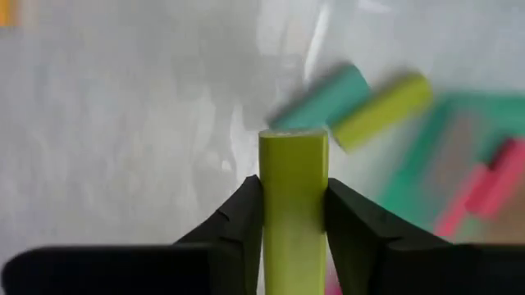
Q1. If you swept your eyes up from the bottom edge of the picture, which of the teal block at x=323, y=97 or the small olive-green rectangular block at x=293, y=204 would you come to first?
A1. the small olive-green rectangular block

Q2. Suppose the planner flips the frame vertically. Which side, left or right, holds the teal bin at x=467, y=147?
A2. right

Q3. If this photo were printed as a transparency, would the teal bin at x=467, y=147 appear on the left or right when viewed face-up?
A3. right

